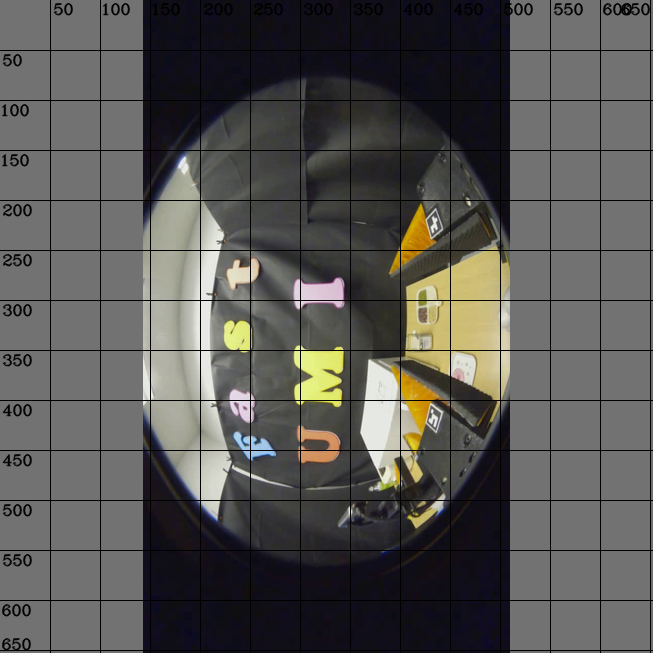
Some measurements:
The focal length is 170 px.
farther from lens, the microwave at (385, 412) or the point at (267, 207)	The point at (267, 207).
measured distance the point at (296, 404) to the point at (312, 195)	119.5cm.
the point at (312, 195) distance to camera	66.4cm.
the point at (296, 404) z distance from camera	88.0cm.
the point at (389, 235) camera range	90.7cm.
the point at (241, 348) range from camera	89.1cm.
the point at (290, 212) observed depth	77.7cm.
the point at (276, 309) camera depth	90.2cm.
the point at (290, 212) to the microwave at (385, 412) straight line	113.8cm.
